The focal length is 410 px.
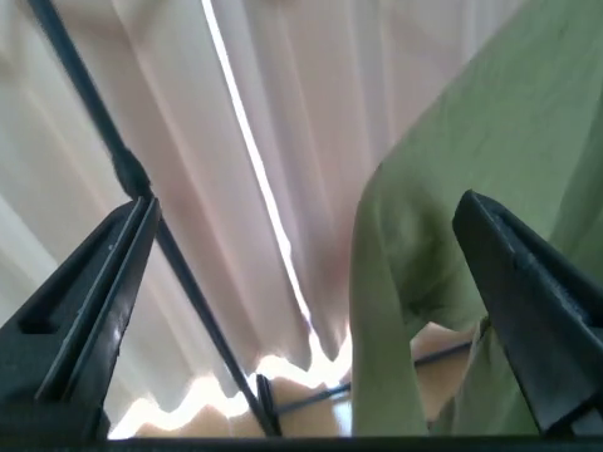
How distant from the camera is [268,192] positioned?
711mm

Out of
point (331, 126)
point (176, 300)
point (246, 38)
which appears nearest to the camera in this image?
point (246, 38)

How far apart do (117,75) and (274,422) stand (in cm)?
83.6

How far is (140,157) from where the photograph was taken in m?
0.65

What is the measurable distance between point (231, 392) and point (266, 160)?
68.9 centimetres

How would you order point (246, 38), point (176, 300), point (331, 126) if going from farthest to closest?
point (176, 300) → point (331, 126) → point (246, 38)

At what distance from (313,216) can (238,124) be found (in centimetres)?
24.3

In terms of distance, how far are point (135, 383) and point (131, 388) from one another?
0.05m

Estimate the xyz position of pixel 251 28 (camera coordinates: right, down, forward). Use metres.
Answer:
(-0.065, -0.258, 0.533)

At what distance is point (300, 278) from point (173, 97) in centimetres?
43.6

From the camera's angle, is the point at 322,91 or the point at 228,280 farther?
the point at 228,280

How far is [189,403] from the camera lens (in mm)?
1085

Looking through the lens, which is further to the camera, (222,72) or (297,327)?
(297,327)

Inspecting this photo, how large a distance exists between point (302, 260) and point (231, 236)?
147 millimetres

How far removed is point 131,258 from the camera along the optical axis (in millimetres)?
123

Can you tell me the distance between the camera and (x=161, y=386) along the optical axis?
39.26 inches

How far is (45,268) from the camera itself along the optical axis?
0.69m

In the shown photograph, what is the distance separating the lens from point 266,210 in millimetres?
735

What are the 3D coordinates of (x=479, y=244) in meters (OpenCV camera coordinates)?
(0.061, 0.006, 0.146)

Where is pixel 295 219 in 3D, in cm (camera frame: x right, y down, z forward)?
(-1.2, -1.3, 75.4)

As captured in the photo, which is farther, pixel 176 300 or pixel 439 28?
pixel 176 300

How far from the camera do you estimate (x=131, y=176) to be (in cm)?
45.8

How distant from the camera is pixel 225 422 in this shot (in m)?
1.04
